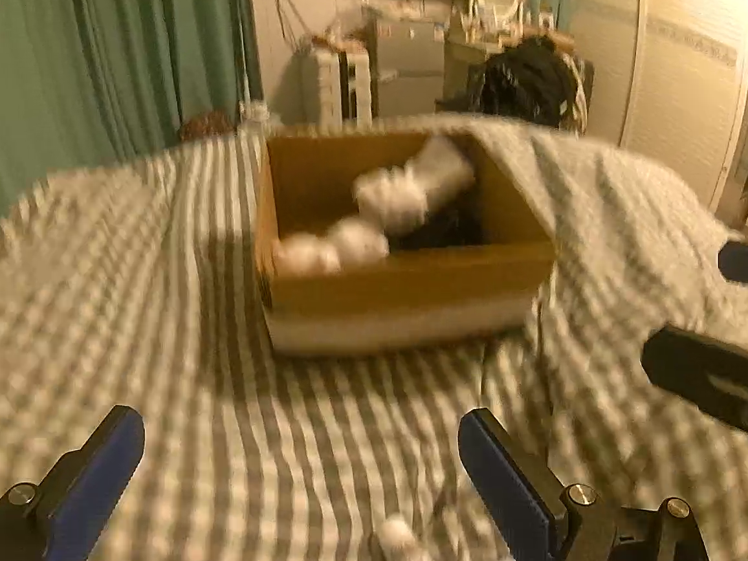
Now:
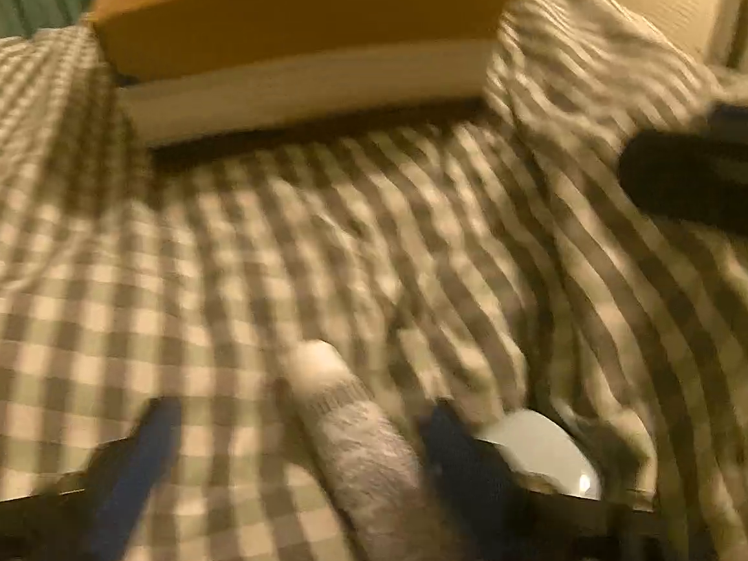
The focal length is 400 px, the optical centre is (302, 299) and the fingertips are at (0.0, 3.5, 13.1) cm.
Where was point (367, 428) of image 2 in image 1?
out of view
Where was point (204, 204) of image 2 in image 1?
[321, 408]
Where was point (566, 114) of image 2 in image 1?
[576, 351]
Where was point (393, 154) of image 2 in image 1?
[451, 375]
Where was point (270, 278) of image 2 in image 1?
[367, 471]
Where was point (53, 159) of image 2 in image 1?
[202, 350]
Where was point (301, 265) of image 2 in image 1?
[387, 464]
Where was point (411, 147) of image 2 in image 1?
[464, 369]
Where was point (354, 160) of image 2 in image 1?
[425, 380]
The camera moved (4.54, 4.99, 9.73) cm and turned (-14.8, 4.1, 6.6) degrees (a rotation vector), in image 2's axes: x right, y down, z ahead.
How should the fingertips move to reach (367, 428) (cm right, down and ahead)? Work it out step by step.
In image 1: out of view, so can't triangulate
Depth by eye ≈ 10.8 cm
Right of the camera ≈ 1.9 cm
Down from the camera ≈ 3.7 cm
Offset = (right, down, depth) - fingertips = (1.9, 3.7, 10.8) - (0.0, 3.5, 13.1) = (1.9, 0.2, -2.3) cm
Would closing now pinch that exact spot? yes
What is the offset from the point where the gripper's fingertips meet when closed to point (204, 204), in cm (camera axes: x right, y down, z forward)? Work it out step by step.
In image 1: (321, 408)
Lens distortion: too large to triangulate
Depth by eye ≈ 18.7 cm
Right of the camera ≈ -4.8 cm
Down from the camera ≈ -4.6 cm
Offset = (right, down, depth) - fingertips = (-4.8, -4.6, 18.7) - (0.0, 3.5, 13.1) = (-4.8, -8.1, 5.6) cm
Would closing now pinch that exact spot? no
